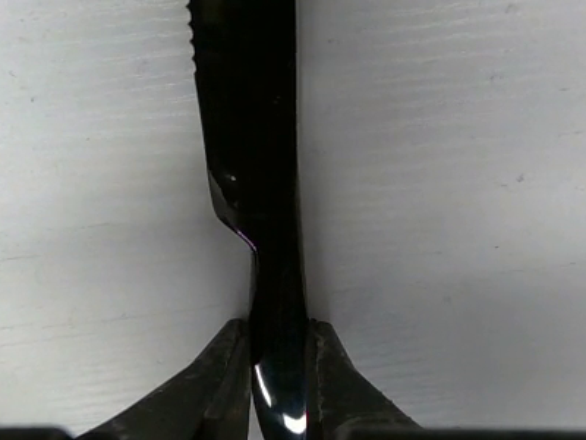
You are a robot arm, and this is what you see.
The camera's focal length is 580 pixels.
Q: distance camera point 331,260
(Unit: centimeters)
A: Point 331,260 sits about 13.7 cm away.
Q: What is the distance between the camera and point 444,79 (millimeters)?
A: It's about 116 mm away.
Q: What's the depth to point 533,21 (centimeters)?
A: Looks like 11.0 cm.
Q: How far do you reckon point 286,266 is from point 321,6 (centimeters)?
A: It's about 5.6 cm.
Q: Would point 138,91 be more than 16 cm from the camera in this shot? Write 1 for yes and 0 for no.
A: 0
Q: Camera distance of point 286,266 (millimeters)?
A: I'd say 133 mm.
